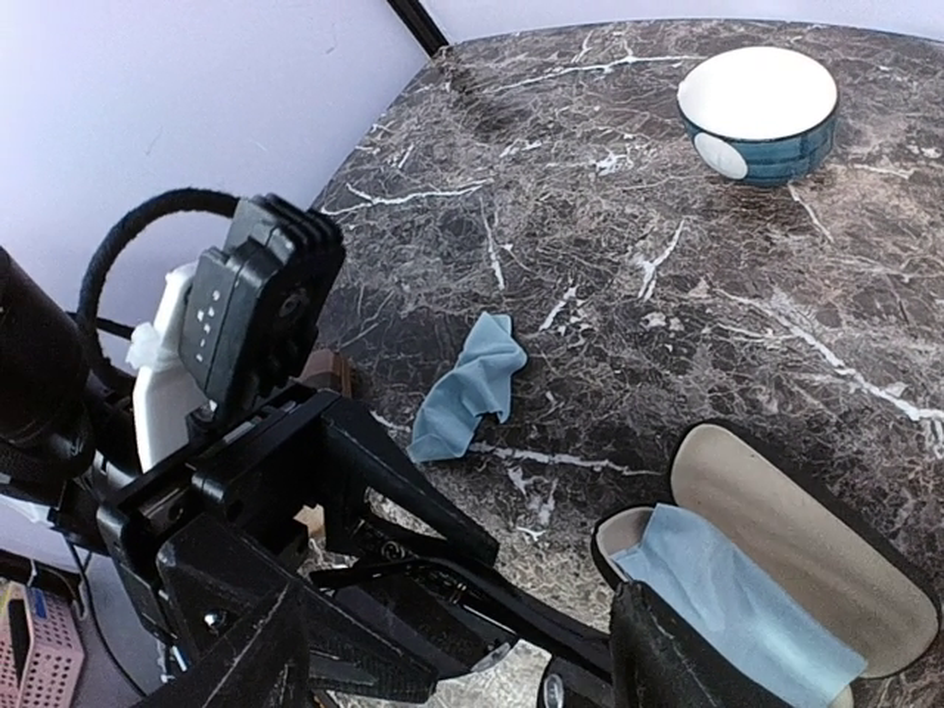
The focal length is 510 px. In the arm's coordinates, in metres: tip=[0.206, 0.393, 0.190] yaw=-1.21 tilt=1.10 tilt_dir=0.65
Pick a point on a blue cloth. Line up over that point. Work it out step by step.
Blue cloth: pixel (474, 390)
Going straight down, the gripper lands at: (547, 618)
Error right in the picture: about -0.081 m
Error up in the picture: about 0.153 m
Picture right, in the arm's axes = (cos(yaw), sin(yaw)) = (cos(-1.21), sin(-1.21)) = (0.353, -0.936)
Picture up, in the arm's axes = (-sin(yaw), cos(yaw)) = (0.936, 0.353)
Move = error right * picture right + error up * picture up = -0.081 * (0.353, -0.936) + 0.153 * (0.936, 0.353) = (0.115, 0.130) m
Goal = tip + move = (0.206, 0.393) + (0.115, 0.130) = (0.321, 0.523) m
Distance to move = sqrt(0.115^2 + 0.130^2) = 0.174 m
Lined up already (within 0.02 m)? 0.174 >= 0.02, so no
